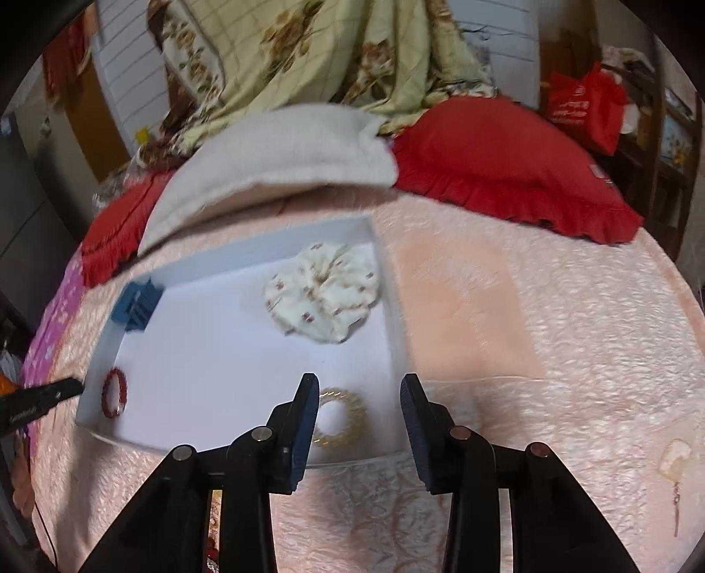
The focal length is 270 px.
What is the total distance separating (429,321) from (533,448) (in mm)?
143

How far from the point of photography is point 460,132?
0.29 metres

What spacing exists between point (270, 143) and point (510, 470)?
0.37m

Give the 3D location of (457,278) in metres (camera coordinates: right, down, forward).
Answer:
(0.089, -0.029, 0.222)

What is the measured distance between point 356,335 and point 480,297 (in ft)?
0.35

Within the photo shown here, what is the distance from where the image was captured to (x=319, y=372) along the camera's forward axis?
19.3cm

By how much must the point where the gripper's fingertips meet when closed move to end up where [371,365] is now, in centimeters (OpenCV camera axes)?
(1.0, 0.1, 6.1)

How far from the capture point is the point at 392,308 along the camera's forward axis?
208mm

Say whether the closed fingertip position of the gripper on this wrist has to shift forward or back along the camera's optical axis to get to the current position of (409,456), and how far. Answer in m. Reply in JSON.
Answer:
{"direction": "forward", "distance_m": 0.019}

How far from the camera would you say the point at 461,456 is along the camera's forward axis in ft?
0.23

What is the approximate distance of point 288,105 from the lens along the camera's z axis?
53.8 cm

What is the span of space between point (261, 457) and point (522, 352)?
18.4 cm

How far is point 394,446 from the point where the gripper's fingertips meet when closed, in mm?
57

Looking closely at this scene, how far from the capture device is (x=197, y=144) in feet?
1.92

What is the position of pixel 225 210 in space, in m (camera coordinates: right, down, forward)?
(-0.182, -0.145, 0.333)

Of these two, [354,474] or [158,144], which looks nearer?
[354,474]

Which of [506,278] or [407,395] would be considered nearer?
[407,395]

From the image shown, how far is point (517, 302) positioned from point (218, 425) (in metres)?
0.26

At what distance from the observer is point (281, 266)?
0.27 m

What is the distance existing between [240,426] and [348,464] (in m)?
0.08

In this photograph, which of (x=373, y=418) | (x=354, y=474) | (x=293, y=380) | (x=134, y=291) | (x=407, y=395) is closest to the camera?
(x=407, y=395)

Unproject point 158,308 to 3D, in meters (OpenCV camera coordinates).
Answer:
(-0.242, -0.005, 0.272)

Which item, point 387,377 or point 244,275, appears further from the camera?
point 244,275

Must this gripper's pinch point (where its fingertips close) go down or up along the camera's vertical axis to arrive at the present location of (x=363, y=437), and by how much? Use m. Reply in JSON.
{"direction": "down", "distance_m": 0.043}

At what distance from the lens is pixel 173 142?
0.61 m

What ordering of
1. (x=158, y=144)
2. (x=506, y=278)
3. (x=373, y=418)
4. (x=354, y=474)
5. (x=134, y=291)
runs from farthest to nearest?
1. (x=158, y=144)
2. (x=134, y=291)
3. (x=506, y=278)
4. (x=373, y=418)
5. (x=354, y=474)

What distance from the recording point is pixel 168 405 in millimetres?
191
